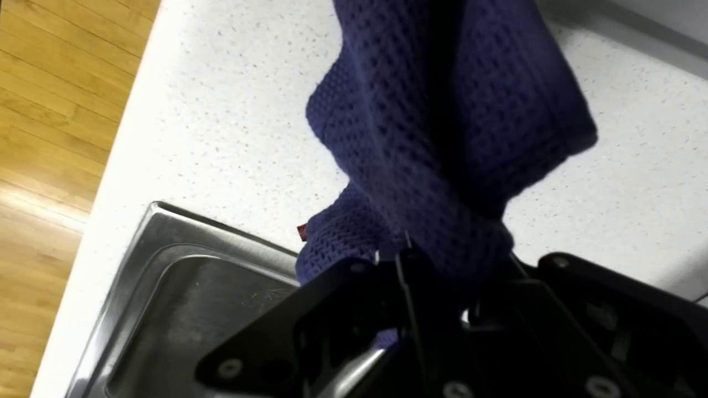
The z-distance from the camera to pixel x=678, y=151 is 0.357 m.
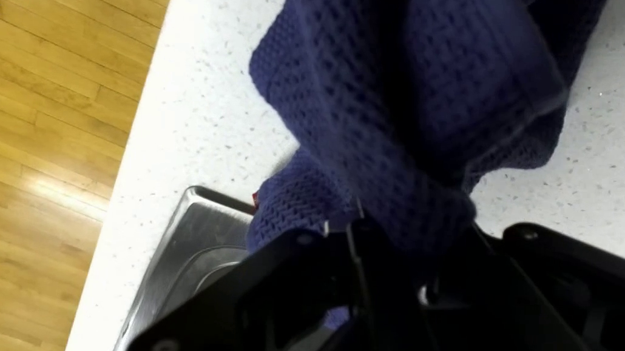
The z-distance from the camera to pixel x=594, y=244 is 0.281 m.
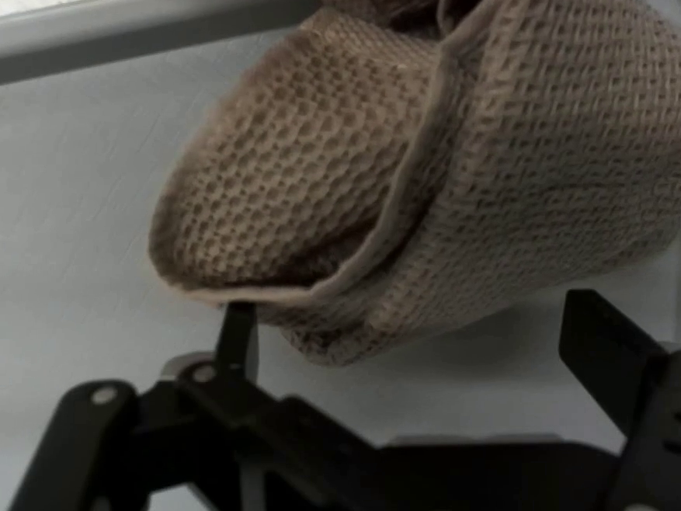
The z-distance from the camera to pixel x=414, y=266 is 0.154 m.
